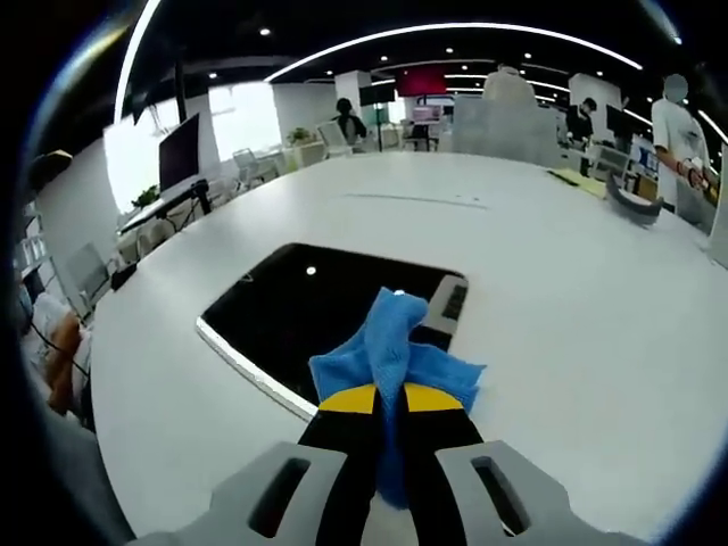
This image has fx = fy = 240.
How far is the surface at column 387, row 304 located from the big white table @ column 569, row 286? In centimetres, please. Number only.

19

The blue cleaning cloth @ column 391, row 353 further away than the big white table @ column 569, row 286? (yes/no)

No

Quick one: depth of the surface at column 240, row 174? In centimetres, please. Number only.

328

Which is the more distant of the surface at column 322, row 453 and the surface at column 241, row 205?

surface at column 241, row 205

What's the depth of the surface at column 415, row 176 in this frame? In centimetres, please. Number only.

53

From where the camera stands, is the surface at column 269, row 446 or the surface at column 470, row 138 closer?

surface at column 269, row 446

